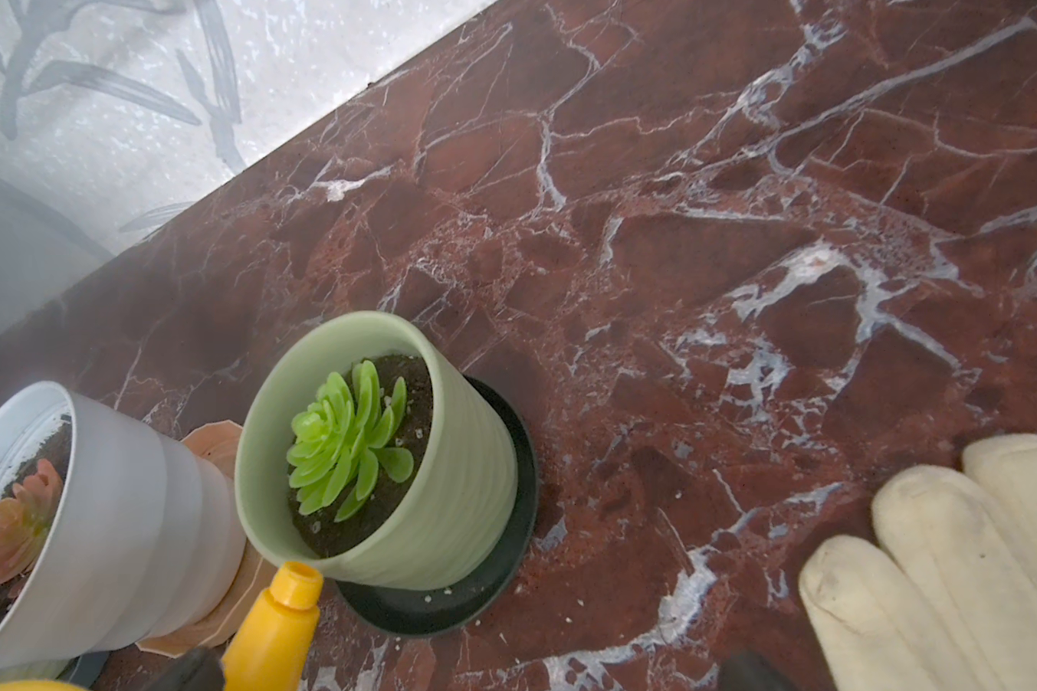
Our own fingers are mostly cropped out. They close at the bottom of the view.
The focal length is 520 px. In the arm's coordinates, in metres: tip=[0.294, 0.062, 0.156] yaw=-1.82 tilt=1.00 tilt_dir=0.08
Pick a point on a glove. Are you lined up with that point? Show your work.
Glove: pixel (1025, 587)
Spot straight below the gripper: (634, 660)
Gap right in the image ~ 0.127 m
Gap up in the image ~ 0.022 m
Image right, in the arm's axes = (cos(yaw), sin(yaw)) = (cos(-1.82), sin(-1.82)) = (-0.247, -0.969)
Image up, in the arm's axes = (-sin(yaw), cos(yaw)) = (0.969, -0.247)
Move = gap right * image right + gap up * image up = 0.127 * (-0.247, -0.969) + 0.022 * (0.969, -0.247) = (-0.010, -0.128) m
Goal = tip + move = (0.294, 0.062) + (-0.010, -0.128) = (0.284, -0.066) m
Length of the move = sqrt((-0.010)**2 + (-0.128)**2) = 0.128 m
Lined up (within 0.02 m)? 0.128 >= 0.02, so no
